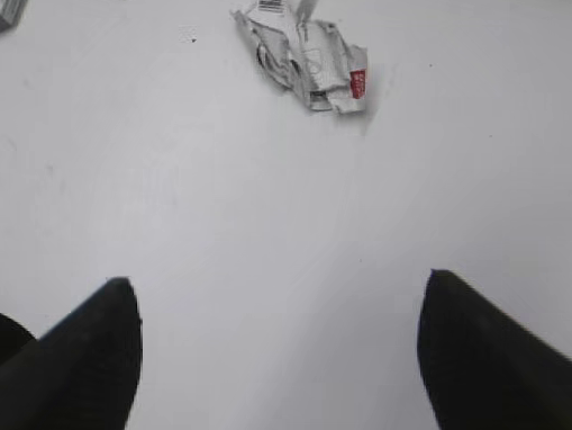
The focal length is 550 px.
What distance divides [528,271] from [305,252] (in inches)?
4.58

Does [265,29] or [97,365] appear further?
[265,29]

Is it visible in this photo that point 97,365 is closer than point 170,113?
Yes

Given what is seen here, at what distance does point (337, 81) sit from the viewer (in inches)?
10.75

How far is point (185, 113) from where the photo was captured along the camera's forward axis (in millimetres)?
297

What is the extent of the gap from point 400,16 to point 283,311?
0.172 metres

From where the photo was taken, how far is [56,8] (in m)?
0.303

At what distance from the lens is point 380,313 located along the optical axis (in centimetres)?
28.7

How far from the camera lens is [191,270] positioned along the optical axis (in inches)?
11.40

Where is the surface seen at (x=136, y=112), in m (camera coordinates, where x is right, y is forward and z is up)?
(-0.080, 0.297, 0.055)

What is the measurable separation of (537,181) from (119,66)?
232 millimetres

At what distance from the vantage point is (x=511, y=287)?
28.7cm

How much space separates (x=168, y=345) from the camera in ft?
0.942

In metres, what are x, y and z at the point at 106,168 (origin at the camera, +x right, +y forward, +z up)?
(-0.096, 0.294, 0.025)

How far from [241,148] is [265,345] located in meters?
0.104

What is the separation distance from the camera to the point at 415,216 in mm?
291

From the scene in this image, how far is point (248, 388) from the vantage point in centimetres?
28.5

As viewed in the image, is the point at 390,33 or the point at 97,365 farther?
the point at 390,33

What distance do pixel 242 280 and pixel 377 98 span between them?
0.122m

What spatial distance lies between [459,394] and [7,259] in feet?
0.852

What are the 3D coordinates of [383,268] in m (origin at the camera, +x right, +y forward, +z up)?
(0.051, 0.288, -0.028)
